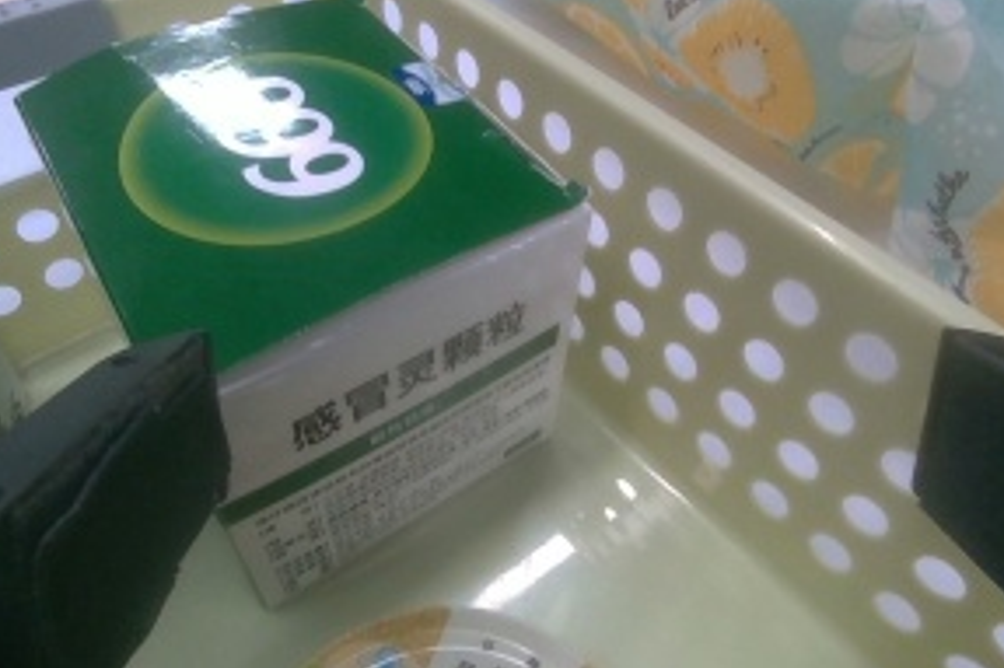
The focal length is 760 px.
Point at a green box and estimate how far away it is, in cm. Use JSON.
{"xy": [320, 215], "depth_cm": 12.4}
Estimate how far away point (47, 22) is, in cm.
15.5
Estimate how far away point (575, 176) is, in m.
0.161
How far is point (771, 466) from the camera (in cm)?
15.2
